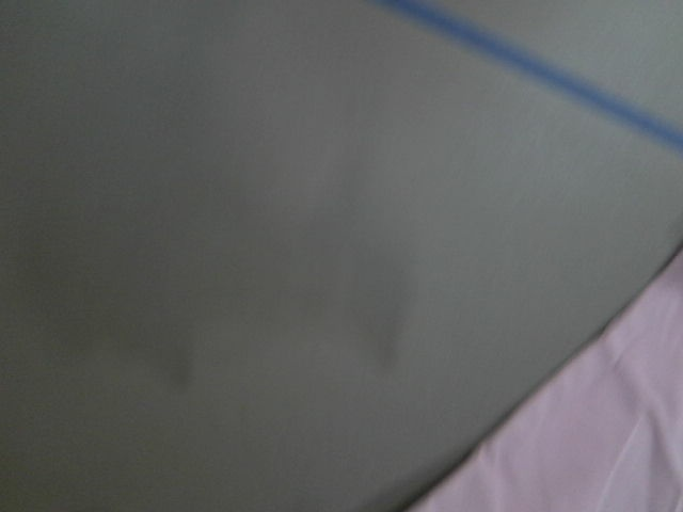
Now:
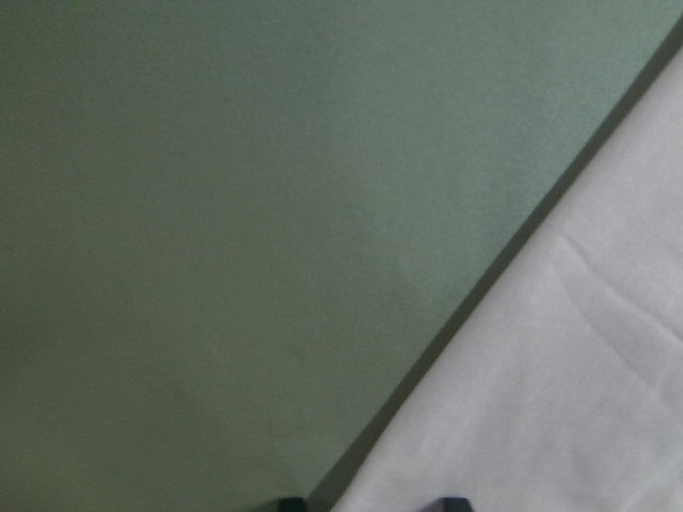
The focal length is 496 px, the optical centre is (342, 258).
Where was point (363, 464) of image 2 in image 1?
out of view
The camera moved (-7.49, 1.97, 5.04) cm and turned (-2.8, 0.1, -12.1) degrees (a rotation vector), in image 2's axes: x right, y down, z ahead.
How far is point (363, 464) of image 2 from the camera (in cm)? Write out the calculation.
Same point in image 1: out of view, so can't triangulate
Depth ≈ 15.0 cm
